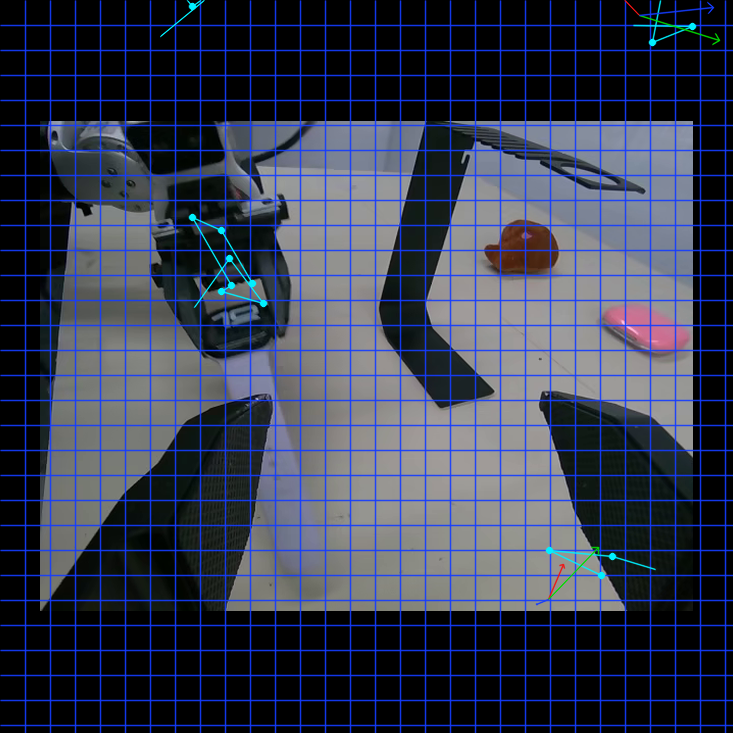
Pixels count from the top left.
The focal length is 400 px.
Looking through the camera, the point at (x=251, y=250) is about 0.245 meters away.
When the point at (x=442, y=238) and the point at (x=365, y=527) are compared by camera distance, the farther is the point at (x=442, y=238).
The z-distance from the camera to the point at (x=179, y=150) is 0.204 meters.
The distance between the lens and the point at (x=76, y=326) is 0.307 meters.
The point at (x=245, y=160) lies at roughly 0.255 meters from the camera.
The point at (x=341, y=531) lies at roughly 0.216 meters from the camera.
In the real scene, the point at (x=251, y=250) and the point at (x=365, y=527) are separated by 0.176 meters, point to point.
